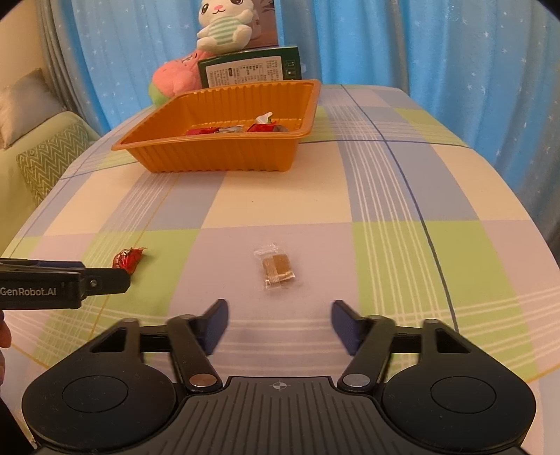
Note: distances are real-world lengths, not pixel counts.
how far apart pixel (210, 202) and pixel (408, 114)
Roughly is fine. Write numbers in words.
Four hundred eleven millimetres

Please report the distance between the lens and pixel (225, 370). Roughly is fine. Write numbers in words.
One hundred fifty-four millimetres

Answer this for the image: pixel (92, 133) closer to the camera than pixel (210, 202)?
Nope

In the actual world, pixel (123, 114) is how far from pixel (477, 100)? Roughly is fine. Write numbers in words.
One thousand five hundred nine millimetres

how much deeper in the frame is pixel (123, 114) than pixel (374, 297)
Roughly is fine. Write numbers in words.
Eight hundred eighty-four millimetres

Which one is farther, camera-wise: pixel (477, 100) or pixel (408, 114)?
Pixel (477, 100)

